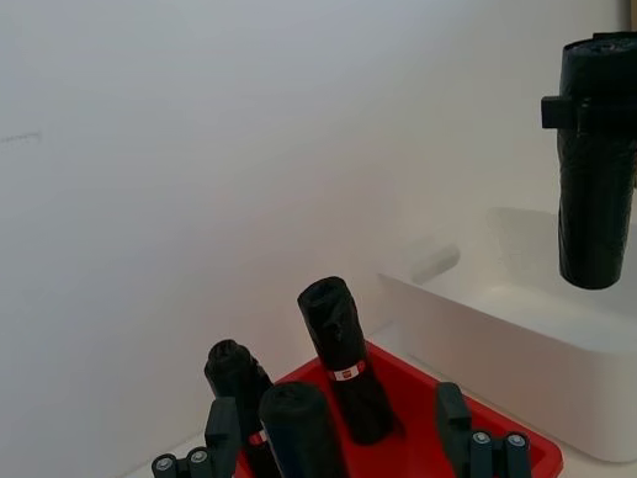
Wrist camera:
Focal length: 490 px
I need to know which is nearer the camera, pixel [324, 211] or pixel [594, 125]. Pixel [594, 125].
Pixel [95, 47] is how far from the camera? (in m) It's roughly 0.430 metres from the lens.
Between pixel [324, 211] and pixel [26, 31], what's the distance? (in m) 0.333 metres
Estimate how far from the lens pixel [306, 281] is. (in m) Close to 0.575 metres.
